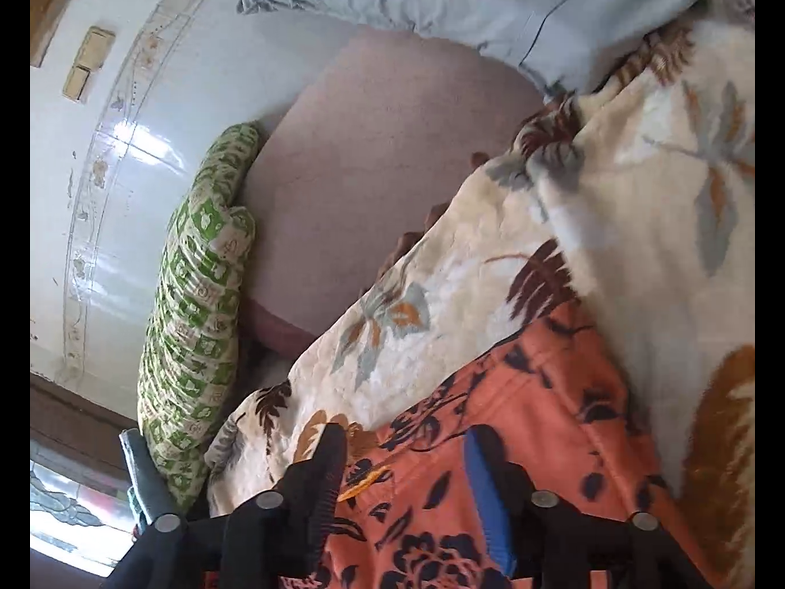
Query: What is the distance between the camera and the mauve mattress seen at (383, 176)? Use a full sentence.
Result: The mauve mattress seen at (383, 176) has a depth from the camera of 38.0 cm.
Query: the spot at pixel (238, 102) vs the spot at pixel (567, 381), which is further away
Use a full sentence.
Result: Of the spot at pixel (238, 102) and the spot at pixel (567, 381), the more remote from the camera is the spot at pixel (238, 102).
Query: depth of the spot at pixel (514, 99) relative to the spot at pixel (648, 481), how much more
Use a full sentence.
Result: The spot at pixel (514, 99) is farther from the camera than the spot at pixel (648, 481) by 22.0 cm.
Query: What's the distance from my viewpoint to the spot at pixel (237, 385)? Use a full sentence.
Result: The camera sees the spot at pixel (237, 385) at a depth of 50.2 cm.
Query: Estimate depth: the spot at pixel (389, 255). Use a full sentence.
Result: The spot at pixel (389, 255) appears at a camera distance of 40.9 cm.
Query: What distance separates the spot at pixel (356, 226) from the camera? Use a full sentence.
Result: The distance between the lens and the spot at pixel (356, 226) is 40.7 cm.
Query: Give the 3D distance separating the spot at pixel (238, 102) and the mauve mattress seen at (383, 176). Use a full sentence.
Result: In the real scene, the spot at pixel (238, 102) and the mauve mattress seen at (383, 176) are separated by 39.3 cm, point to point.
